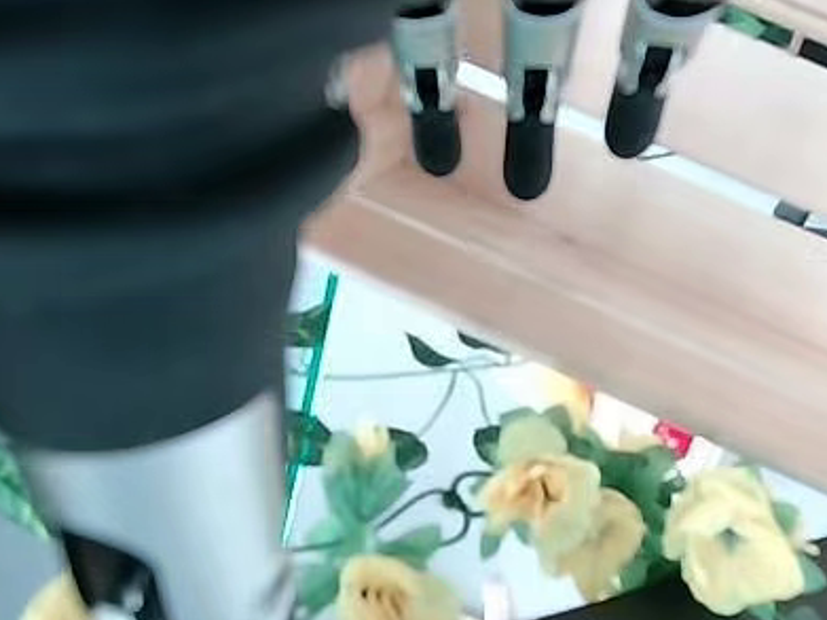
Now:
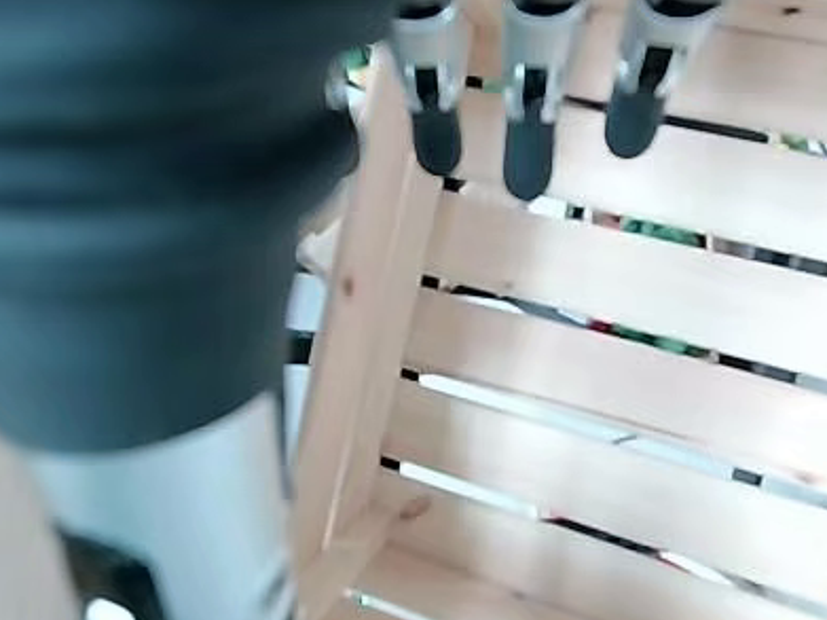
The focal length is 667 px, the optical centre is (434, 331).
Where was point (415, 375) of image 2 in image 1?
out of view
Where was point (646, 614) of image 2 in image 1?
[727, 276]
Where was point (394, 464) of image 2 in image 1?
hidden
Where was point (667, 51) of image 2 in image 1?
on the gripper
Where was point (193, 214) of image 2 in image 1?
on the gripper
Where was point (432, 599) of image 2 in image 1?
[463, 224]
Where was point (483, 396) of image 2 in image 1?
out of view
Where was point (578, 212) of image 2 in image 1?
out of view
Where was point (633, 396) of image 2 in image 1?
out of view
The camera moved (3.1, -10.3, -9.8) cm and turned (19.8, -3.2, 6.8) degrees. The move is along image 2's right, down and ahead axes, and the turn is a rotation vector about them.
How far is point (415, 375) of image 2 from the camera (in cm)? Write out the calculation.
Same point in image 1: out of view, so can't triangulate
Depth by eye ≈ 42.6 cm
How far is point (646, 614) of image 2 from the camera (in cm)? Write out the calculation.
Same point in image 1: (727, 276)
Lens distortion: small
With the camera's turn undone = (727, 276) rotated by (-19.8, 3.2, -6.8) degrees = (785, 473)
Disparity in y = 473 - 614 = -141 px
Pixels from centre = 473 - 331 = 142 px
Depth = (focal length · move down - pixels from centre · move ahead) / disparity = (667 · (-10.3) - 142 · (-9.8)) / (-141) = (-6870.1 - (-1391.6)) / (-141) = -5478.5 / (-141) = 38.9 cm
